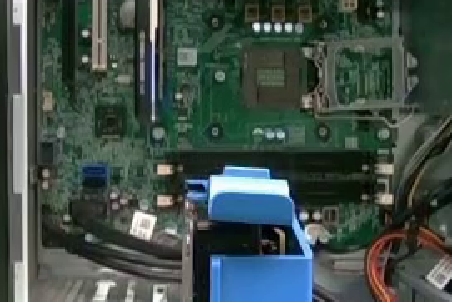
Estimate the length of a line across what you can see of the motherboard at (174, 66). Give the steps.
Real size ≈ 24.7 cm
Edge pixels: (40, 61), (405, 77)
Apparent size = √((405 - 40)² + (77 - 61)²) = 365 px
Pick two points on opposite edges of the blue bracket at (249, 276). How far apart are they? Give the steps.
Real size ≈ 2.1 cm
Edge pixels: (210, 277), (312, 276)
Apparent size = √((312 - 210)² + (277 - 276)²) = 102 px
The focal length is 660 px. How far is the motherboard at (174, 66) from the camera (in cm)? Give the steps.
Distance from the camera = focal length × real size / apparent size = 660 × 24.7 / 365 = 44.7 cm
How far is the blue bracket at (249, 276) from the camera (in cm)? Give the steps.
Distance from the camera = focal length × real size / apparent size = 660 × 2.1 / 102 = 13.6 cm
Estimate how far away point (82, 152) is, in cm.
44.8
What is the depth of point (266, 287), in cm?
13.6
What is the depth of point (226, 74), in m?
0.454
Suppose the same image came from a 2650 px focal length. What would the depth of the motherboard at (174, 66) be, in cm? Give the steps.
Distance from the camera = focal length × real size / apparent size = 2650 × 24.7 / 365 = 179.3 cm
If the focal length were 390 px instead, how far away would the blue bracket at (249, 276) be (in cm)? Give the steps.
Distance from the camera = focal length × real size / apparent size = 390 × 2.1 / 102 = 8.0 cm
